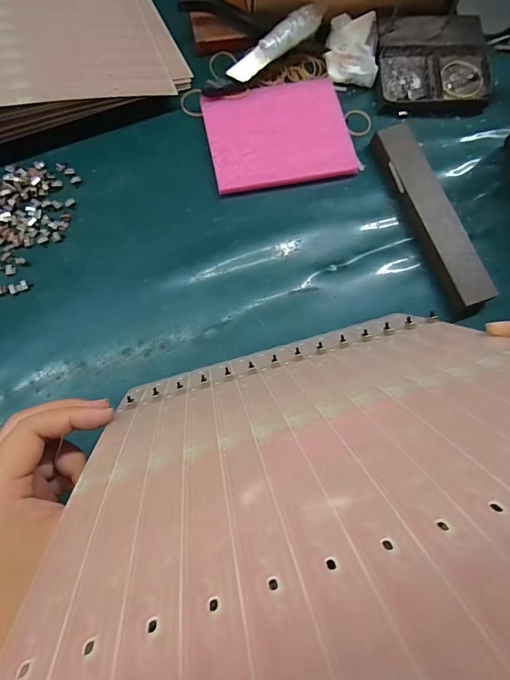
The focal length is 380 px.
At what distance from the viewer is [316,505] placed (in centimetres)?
12.8

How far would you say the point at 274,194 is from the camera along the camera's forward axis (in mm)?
368

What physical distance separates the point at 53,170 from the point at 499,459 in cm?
41.5

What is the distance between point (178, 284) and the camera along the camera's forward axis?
343mm

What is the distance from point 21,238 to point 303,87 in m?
0.311

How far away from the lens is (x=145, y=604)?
10.8cm

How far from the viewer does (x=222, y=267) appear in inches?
13.67

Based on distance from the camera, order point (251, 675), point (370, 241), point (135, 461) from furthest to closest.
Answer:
1. point (370, 241)
2. point (135, 461)
3. point (251, 675)

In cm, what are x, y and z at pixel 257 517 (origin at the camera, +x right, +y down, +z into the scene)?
(0.1, 6.1, 12.9)

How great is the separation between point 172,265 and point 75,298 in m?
0.090

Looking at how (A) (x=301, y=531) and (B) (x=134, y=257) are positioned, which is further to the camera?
(B) (x=134, y=257)

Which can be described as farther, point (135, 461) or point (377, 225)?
point (377, 225)

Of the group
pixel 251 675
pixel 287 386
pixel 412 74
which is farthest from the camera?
pixel 412 74

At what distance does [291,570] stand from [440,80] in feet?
1.563

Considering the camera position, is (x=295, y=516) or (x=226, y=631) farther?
(x=295, y=516)

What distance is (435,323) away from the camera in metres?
0.275

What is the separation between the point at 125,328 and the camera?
1.091 feet

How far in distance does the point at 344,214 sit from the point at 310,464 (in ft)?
0.933

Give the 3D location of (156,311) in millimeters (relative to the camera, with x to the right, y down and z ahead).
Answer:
(-88, -25, 337)

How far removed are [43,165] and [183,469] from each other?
1.134 feet

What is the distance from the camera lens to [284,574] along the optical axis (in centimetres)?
10.7

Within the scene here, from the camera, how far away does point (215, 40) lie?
0.401 metres

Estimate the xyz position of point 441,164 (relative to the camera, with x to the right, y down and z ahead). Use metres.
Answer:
(0.191, -0.180, 0.391)
